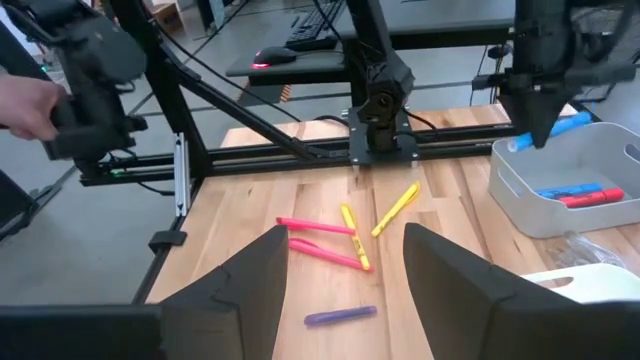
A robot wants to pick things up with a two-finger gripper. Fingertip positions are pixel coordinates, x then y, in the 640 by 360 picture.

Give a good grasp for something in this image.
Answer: [[330, 219], [346, 251]]

